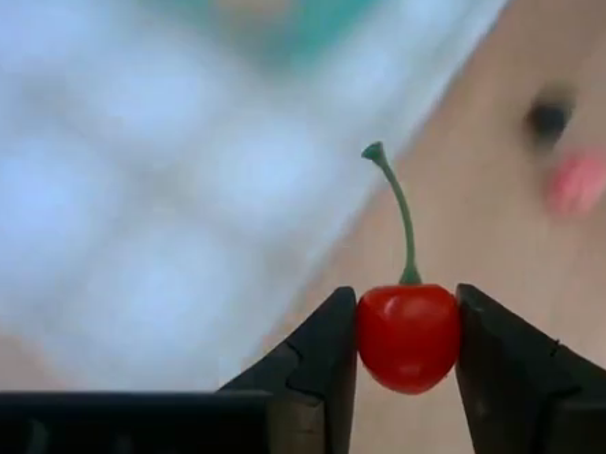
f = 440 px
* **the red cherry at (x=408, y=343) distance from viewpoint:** 87 millimeters
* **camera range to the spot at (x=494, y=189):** 226 millimeters
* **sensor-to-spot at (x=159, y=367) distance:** 156 millimeters
